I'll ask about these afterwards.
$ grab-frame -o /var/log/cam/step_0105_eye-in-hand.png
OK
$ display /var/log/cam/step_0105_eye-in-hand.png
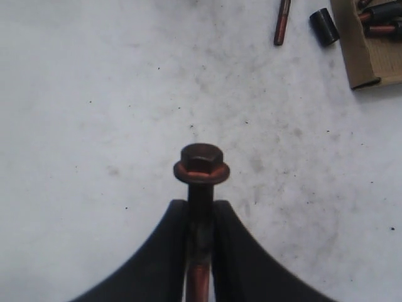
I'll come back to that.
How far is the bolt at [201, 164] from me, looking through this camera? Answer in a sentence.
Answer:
I'd say 10.2 cm.
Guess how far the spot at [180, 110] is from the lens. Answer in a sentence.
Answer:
I'd estimate 29.1 cm.
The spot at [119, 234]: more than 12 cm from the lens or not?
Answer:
yes
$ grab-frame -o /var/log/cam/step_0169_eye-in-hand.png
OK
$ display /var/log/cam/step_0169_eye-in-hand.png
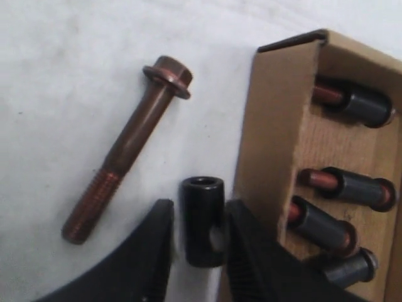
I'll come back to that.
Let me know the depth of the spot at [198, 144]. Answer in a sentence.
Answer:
I'd say 13.4 cm.
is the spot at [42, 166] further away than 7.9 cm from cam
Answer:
yes
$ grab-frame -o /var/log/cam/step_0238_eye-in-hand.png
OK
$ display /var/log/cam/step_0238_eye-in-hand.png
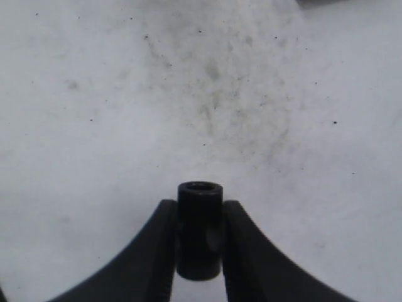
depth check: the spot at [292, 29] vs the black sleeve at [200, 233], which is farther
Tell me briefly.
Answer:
Farther: the spot at [292, 29]
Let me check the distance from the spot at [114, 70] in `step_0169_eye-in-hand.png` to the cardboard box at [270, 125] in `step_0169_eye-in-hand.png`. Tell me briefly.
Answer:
Around 6.5 cm, point to point.
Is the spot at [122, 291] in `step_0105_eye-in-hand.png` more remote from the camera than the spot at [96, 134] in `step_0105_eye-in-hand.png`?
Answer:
no
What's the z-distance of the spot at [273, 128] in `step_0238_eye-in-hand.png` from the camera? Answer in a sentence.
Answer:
Its depth is about 33.3 cm.
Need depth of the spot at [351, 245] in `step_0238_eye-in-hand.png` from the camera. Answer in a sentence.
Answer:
It's about 36.1 cm away.
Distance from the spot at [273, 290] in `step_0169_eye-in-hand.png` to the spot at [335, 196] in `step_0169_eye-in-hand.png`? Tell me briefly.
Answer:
approx 11.1 cm
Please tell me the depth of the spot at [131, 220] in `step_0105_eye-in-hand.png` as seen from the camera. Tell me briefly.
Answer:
27.5 cm.
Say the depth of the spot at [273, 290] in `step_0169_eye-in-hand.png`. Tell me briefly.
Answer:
About 6.4 cm from the camera.
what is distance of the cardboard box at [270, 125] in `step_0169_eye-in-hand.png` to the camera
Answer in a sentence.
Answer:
I'd estimate 12.8 cm.
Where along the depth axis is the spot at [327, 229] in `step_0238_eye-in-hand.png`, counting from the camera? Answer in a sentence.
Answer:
I'd say 35.2 cm.
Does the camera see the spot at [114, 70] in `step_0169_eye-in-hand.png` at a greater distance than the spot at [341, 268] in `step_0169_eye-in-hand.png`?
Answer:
no
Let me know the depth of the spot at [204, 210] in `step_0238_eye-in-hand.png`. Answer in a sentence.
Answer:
The spot at [204, 210] in `step_0238_eye-in-hand.png` sits about 10.7 cm away.
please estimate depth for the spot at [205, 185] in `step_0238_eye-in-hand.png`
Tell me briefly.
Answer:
Looks like 12.2 cm.
